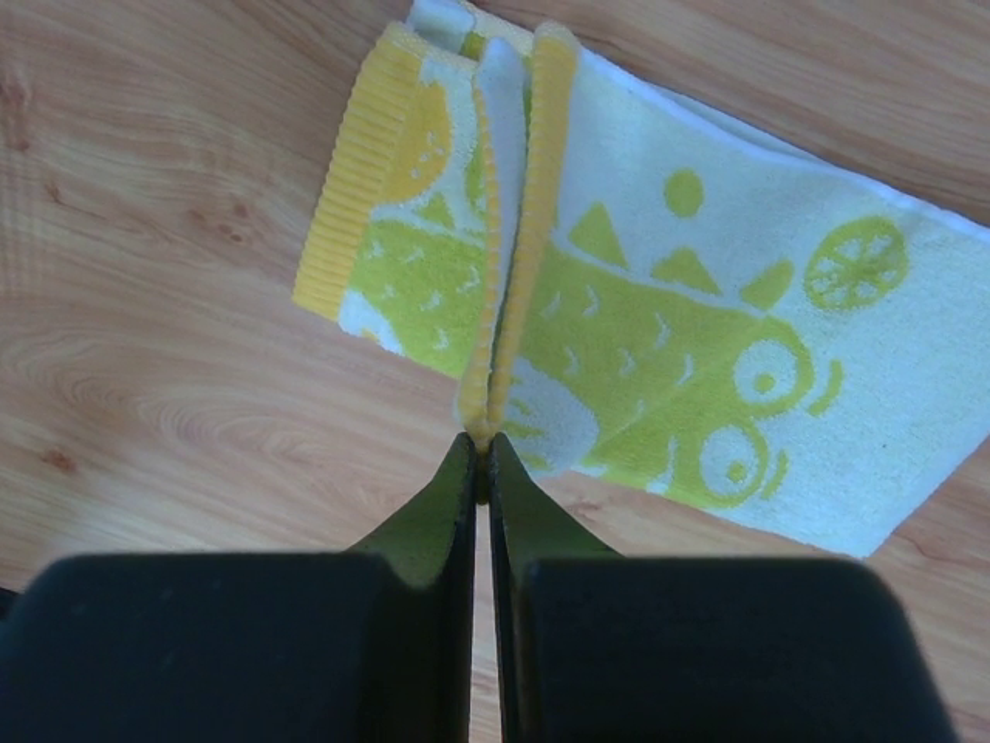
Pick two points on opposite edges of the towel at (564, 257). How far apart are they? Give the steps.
True size ≈ 26.6 cm
Opposite edges: (336, 149), (971, 450)
Size in the image = √((971 - 336)² + (450 - 149)²) = 703 px
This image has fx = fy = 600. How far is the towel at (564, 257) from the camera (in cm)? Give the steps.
Distance from the camera = focal length × true size / size in the image = 600 × 26.6 / 703 = 22.7 cm
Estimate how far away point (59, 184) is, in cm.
23.6
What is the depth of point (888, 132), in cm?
19.8
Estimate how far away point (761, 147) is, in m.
0.20
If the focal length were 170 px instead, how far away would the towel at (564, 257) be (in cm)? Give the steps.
Distance from the camera = focal length × true size / size in the image = 170 × 26.6 / 703 = 6.4 cm
